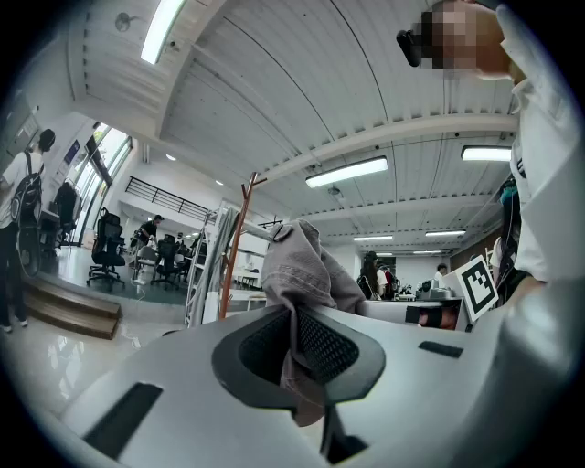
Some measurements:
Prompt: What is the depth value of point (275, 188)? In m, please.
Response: It's 2.967 m away.

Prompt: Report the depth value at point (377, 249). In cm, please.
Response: I'd say 483.0 cm.

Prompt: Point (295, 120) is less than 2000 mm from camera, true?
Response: Yes

